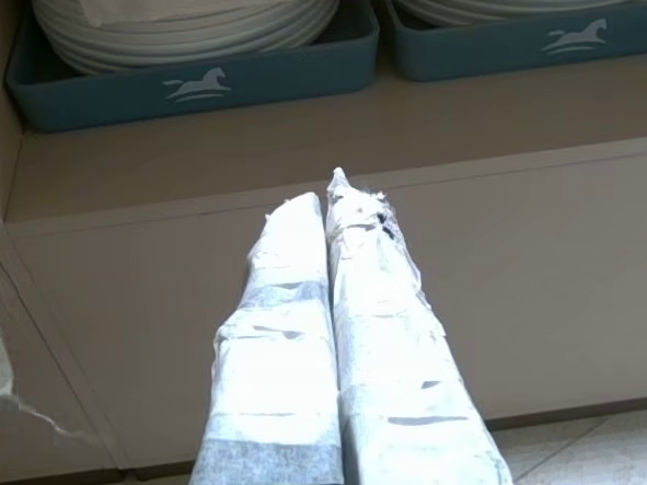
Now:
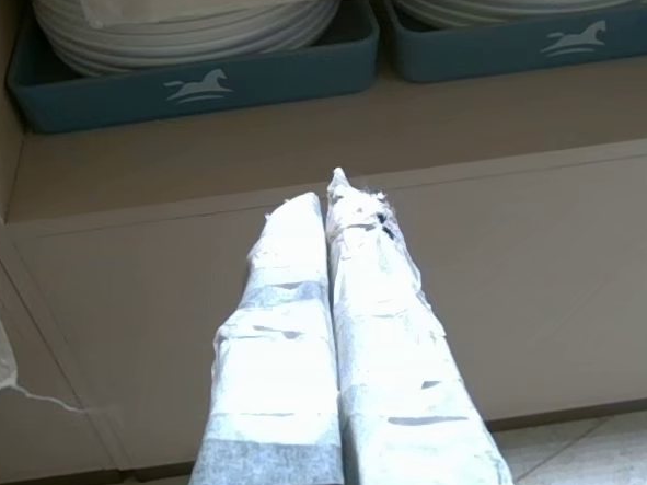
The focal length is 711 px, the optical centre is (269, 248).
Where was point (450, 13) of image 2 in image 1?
[450, 11]
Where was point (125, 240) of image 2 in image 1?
[124, 239]
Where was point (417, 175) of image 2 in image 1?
[417, 174]
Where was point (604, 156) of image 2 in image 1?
[605, 154]
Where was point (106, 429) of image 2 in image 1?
[106, 428]
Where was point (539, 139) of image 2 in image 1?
[539, 138]
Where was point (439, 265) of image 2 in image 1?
[439, 265]
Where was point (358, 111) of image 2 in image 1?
[358, 109]
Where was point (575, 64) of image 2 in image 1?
[575, 62]
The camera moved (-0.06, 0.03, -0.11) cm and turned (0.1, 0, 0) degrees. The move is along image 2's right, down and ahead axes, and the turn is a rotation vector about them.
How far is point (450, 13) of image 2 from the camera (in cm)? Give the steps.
Match in image 1: (450, 11)
Lens distortion: small
Without the rotation = (450, 11) rotated by (-0.1, 0, 0) degrees = (450, 12)
Parallax in y = 12 − 13 = -1 px, too small to triangulate
Estimated depth ≈ 44.8 cm
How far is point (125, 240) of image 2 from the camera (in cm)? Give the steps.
Match in image 1: (124, 239)
Lens distortion: small
Without the rotation = (124, 239) rotated by (-0.1, 0, 0) degrees = (124, 240)
Parallax in x = 124 − 125 = -1 px, too small to triangulate
Estimated depth ≈ 43.5 cm
